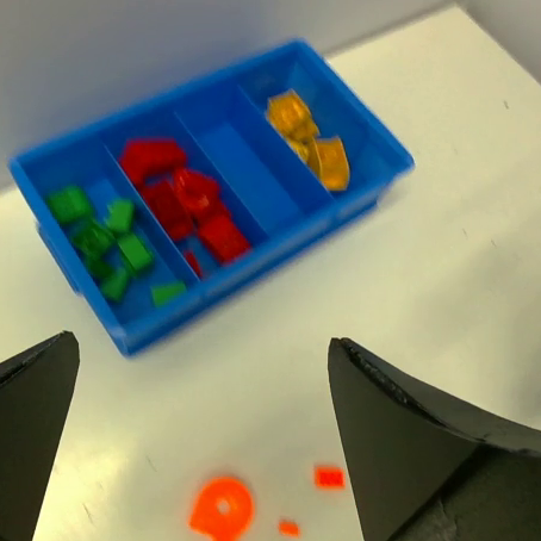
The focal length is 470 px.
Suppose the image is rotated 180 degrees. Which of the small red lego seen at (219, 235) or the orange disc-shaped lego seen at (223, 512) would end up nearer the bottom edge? The small red lego.
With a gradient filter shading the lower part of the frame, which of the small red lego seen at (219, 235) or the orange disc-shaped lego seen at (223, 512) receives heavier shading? The orange disc-shaped lego.
